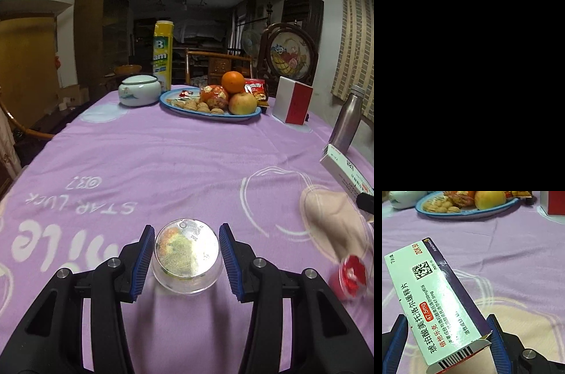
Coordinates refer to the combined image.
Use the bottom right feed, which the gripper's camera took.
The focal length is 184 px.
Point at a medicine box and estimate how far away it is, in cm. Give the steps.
Location: (435, 308)
Edge pixels: (407, 317), (466, 292)
Span in the image = √((466 - 407)² + (317 - 292)²) = 64 px
Actual span ≈ 4.2 cm
Distance from the camera = focal length · actual span / span in the image = 184 · 4.2 / 64 = 12.1 cm
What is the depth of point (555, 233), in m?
0.314
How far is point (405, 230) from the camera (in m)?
0.439
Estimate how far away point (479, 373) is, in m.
0.154
